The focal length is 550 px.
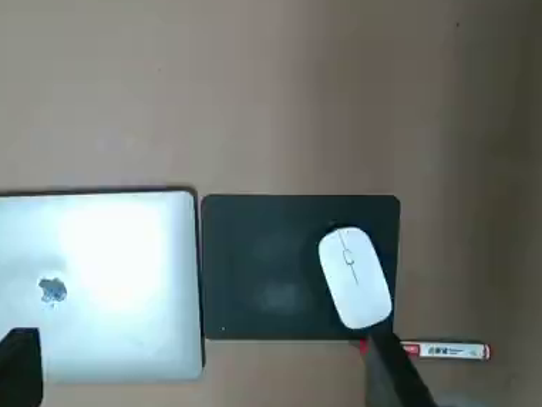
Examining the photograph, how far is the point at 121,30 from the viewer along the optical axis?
0.527 meters

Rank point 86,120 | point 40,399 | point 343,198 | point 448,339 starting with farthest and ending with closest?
point 448,339 → point 343,198 → point 86,120 → point 40,399

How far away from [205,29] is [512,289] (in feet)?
1.407

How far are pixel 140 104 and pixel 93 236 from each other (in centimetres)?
14.7

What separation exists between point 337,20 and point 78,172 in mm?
305

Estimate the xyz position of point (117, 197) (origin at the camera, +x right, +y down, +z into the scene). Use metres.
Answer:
(-0.158, -0.007, 0.561)

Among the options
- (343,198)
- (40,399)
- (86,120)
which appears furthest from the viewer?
(343,198)

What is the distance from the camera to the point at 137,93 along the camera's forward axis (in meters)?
0.543

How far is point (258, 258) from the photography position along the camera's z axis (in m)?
0.593

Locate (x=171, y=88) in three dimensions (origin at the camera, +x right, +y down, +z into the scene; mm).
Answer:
(-100, -115, 544)

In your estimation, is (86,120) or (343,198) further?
(343,198)

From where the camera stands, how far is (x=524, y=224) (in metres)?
0.603

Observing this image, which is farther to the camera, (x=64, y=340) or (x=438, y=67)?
(x=64, y=340)

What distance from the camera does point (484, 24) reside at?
548 millimetres

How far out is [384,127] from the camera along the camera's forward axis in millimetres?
568

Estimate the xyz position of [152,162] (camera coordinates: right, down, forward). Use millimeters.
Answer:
(-122, -42, 562)

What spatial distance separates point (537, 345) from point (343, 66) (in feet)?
1.240

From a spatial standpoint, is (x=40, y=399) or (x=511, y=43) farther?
(x=511, y=43)

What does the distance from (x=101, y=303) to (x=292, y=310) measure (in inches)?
8.06

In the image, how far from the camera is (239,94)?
550 millimetres

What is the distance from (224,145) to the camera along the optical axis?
56.3 centimetres

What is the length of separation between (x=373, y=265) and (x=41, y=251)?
1.133ft

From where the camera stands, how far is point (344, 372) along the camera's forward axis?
2.083 ft
